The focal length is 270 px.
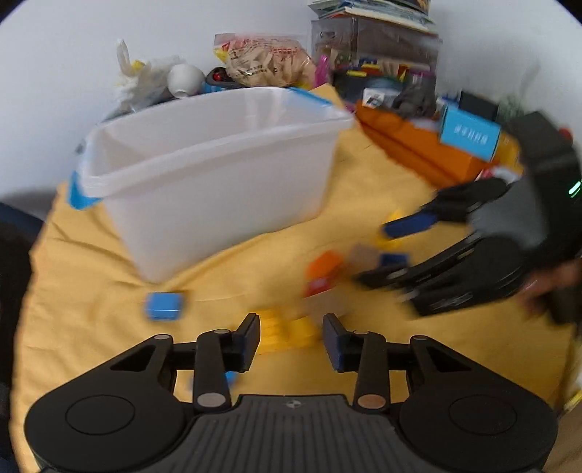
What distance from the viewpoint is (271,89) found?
1.035 feet

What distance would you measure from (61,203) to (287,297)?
1.228 feet

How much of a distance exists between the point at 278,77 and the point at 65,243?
52.2cm

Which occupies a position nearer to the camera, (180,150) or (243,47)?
(180,150)

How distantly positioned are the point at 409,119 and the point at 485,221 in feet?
1.136

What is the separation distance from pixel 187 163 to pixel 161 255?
0.314 feet

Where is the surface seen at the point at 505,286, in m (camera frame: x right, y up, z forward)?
(0.117, -0.014, 0.113)

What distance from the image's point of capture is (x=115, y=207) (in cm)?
17.2

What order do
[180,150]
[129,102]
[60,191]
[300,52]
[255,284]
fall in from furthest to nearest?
[300,52]
[129,102]
[60,191]
[255,284]
[180,150]

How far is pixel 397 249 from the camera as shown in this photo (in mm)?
288

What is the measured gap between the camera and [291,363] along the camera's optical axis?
7.76 inches

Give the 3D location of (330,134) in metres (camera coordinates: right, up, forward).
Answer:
(0.039, 0.124, 0.244)

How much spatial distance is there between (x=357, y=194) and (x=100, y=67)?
689 millimetres

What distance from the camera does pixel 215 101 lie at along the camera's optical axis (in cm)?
29.4

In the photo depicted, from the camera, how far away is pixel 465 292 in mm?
121

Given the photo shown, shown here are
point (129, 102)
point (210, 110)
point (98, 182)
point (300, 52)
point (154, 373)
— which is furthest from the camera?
point (300, 52)

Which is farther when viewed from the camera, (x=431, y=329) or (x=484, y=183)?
(x=431, y=329)

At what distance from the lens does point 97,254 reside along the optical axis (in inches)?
9.89

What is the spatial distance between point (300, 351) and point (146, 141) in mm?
292

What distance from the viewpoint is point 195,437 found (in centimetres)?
4.7

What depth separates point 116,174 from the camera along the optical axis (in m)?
0.150

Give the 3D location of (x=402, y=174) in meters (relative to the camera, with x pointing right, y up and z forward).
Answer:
(0.185, 0.142, 0.403)
